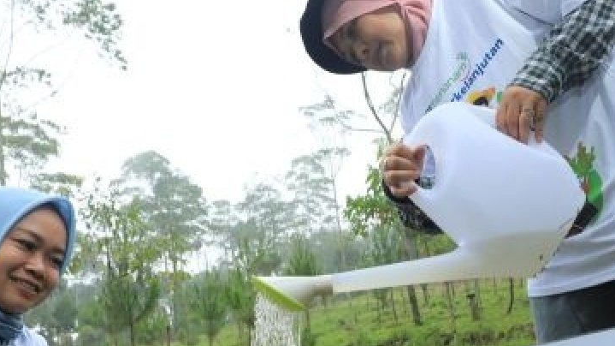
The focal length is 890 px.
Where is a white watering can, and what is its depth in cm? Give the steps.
Position in the image: (468, 206)
Opposite edges: (276, 302), (564, 160)
Size in the image = sqrt((564 - 276)**2 + (302 - 160)**2) = 321 px
Physical size ~ 52.2 cm
Distance from the camera = focal length * physical size / size in the image = 890 * 52.2 / 321 = 144.7 cm
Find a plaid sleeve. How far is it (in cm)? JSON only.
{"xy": [579, 40], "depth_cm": 150.2}
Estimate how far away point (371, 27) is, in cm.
166.6
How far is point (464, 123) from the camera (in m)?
1.461
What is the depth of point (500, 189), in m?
1.418
